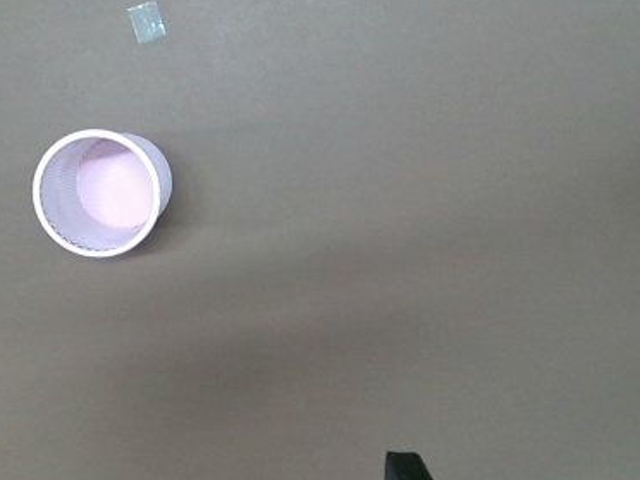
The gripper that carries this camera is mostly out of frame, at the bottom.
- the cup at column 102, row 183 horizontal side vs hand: Left.
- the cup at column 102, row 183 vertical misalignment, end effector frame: 55 millimeters up.
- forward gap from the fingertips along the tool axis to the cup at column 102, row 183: 397 millimeters.
